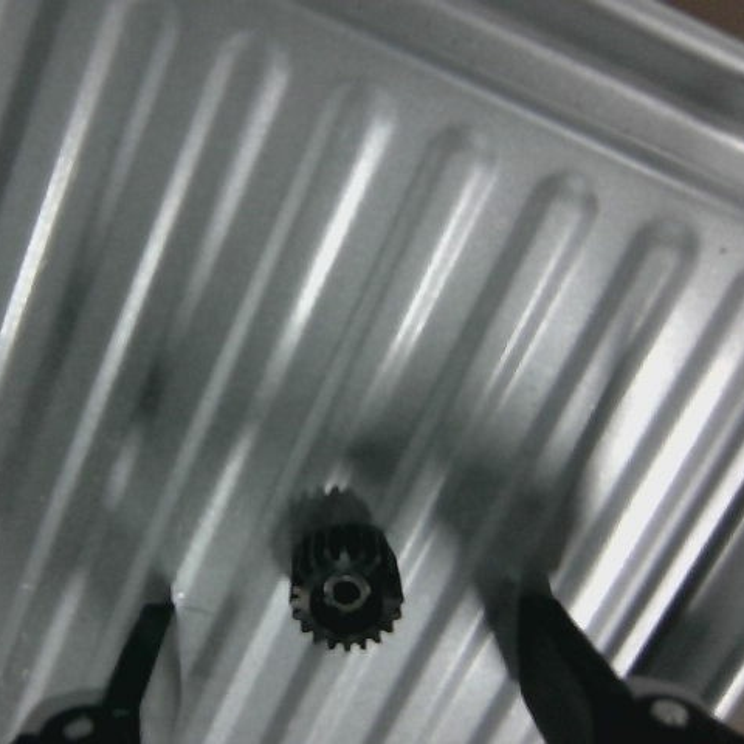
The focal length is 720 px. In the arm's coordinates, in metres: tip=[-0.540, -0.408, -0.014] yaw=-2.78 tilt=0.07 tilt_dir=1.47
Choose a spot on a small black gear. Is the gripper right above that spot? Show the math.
Small black gear: at (347, 597)
Spot straight below the gripper: (346, 636)
Error right in the image ≈ 0.000 m
Error up in the image ≈ 0.020 m
Image right, in the arm's axes = (cos(yaw), sin(yaw)) = (cos(-2.78), sin(-2.78)) = (-0.935, -0.354)
Image up, in the arm's axes = (-sin(yaw), cos(yaw)) = (0.354, -0.935)
Move = error right * image right + error up * image up = 0.000 * (-0.935, -0.354) + 0.020 * (0.354, -0.935) = (0.007, -0.019) m
New position = tip + move = (-0.540, -0.408) + (0.007, -0.019) = (-0.533, -0.427) m
Distance to move = sqrt(0.007^2 + (-0.019)^2) = 0.02025 m
Lined up (within 0.02 m)? 0.02025 >= 0.02, so no
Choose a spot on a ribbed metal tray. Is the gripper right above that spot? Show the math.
Ribbed metal tray: at (189, 262)
Spot straight below the gripper: (346, 636)
Error right in the image ≈ -0.028 m
Error up in the image ≈ 0.083 m
Image right, in the arm's axes = (cos(yaw), sin(yaw)) = (cos(-2.78), sin(-2.78)) = (-0.935, -0.354)
Image up, in the arm's axes = (-sin(yaw), cos(yaw)) = (0.354, -0.935)
Move = error right * image right + error up * image up = -0.028 * (-0.935, -0.354) + 0.083 * (0.354, -0.935) = (0.056, -0.068) m
New position = tip + move = (-0.540, -0.408) + (0.056, -0.068) = (-0.484, -0.476) m
Distance to move = sqrt(0.056^2 + (-0.068)^2) = 0.088 m
Lined up (within 0.02 m)? 0.088 >= 0.02, so no
